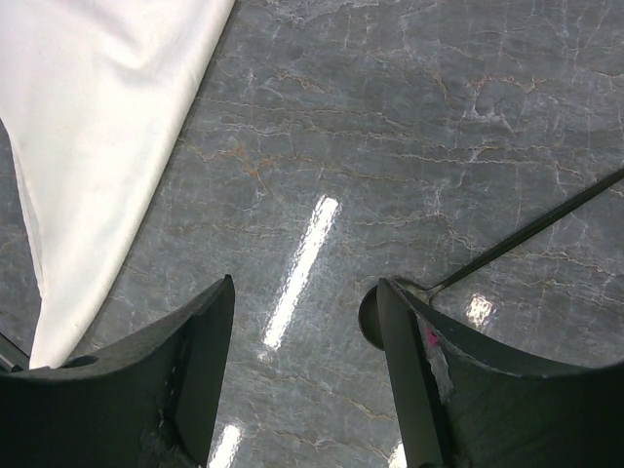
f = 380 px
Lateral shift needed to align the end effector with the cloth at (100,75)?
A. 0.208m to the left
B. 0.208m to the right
A. 0.208m to the left
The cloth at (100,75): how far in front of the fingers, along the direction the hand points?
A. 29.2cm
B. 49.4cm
A. 29.2cm
